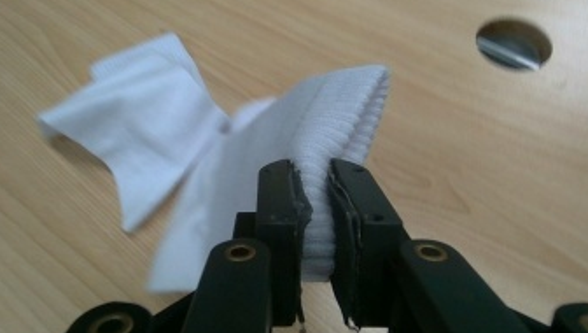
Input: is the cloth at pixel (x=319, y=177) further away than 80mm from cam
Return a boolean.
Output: true
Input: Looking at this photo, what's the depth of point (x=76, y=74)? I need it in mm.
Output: roughly 279mm
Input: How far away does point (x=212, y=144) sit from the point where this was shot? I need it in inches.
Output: roughly 9.2in
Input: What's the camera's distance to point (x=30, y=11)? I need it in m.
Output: roughly 0.313m
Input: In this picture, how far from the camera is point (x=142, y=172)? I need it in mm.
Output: roughly 233mm
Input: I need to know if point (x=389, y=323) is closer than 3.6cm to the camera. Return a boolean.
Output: false
